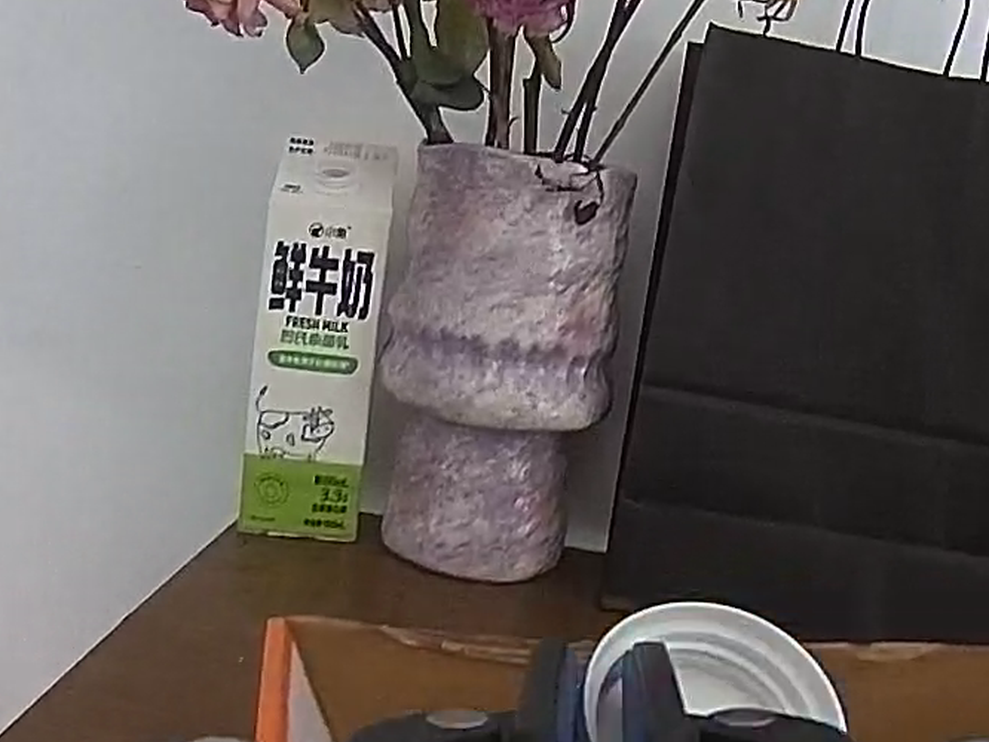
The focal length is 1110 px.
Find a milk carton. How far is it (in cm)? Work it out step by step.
Location: (333, 195)
Endpoints: (297, 535), (335, 142)
Size in pixels = sqrt((335 - 297)^2 + (535 - 142)^2) = 395 px
Real size ≈ 23.2 cm
Depth = focal length * real size / size in pixels = 1110 * 23.2 / 395 = 65.2 cm
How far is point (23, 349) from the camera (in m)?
0.731
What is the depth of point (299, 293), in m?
0.613
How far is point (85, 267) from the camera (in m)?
0.717
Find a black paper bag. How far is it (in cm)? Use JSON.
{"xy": [887, 250], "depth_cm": 58.8}
